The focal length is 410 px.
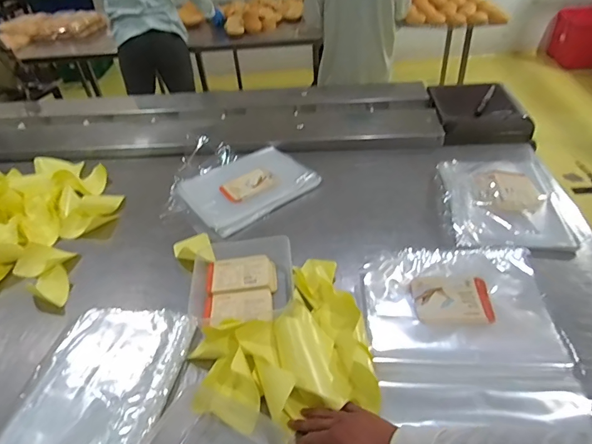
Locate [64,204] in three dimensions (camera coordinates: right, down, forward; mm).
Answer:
(-602, -46, 1056)

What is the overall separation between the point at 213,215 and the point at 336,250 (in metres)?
0.323

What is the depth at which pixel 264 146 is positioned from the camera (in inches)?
48.48

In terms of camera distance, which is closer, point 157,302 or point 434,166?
point 157,302

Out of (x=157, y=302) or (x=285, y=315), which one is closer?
(x=285, y=315)

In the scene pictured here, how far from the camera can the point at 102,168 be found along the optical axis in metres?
1.214

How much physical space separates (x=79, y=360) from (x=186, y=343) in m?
0.186

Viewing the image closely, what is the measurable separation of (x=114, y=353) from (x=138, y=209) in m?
0.487

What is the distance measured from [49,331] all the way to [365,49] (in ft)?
5.418

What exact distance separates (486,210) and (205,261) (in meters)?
0.626

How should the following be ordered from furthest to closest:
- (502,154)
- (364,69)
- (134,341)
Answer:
(364,69) > (502,154) > (134,341)

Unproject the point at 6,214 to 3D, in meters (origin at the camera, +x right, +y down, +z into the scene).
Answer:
(-0.763, -0.020, 1.070)

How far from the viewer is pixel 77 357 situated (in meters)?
0.724

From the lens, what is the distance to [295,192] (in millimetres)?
1057

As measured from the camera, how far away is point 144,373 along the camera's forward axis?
690 millimetres

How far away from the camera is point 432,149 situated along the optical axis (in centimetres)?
118.6

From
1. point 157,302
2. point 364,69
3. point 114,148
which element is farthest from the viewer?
point 364,69

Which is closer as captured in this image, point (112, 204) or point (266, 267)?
point (266, 267)

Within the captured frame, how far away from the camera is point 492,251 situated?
2.601 ft

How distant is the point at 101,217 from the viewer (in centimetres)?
108.4

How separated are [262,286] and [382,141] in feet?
2.063

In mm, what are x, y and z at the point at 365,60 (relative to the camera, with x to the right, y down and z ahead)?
(319, -740, 1874)

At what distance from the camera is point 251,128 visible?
1371 mm
